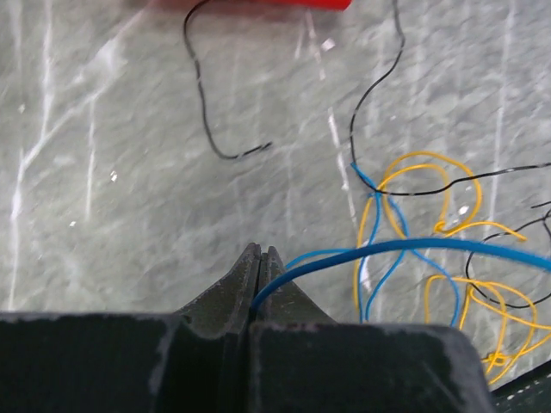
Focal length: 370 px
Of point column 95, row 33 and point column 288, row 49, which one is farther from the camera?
point column 288, row 49
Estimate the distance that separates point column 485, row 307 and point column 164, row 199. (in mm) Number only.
229
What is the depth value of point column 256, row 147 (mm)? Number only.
207
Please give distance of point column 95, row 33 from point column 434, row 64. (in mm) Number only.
204
